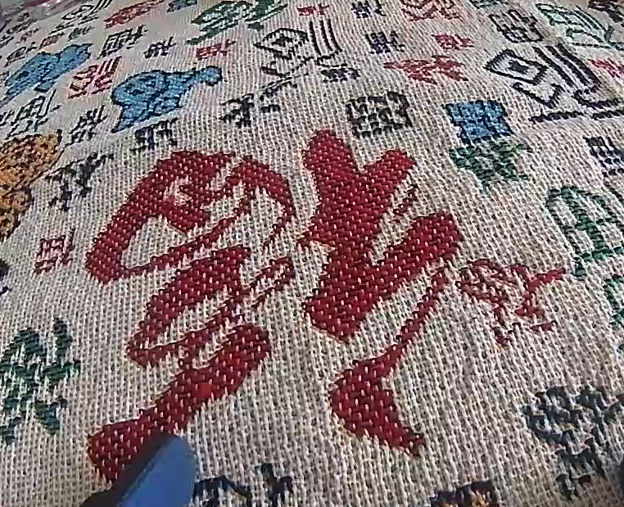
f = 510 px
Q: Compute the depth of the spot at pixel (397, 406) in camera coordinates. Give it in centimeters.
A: It's about 11.3 centimeters away.
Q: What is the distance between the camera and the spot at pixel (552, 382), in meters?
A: Its depth is about 0.110 meters.
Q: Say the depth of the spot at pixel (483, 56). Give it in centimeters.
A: Maybe 20.9 centimeters.
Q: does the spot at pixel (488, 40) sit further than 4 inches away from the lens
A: Yes
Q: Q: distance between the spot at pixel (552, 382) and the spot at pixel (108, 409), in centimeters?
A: Roughly 11.6 centimeters.
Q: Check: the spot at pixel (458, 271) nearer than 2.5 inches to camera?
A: No
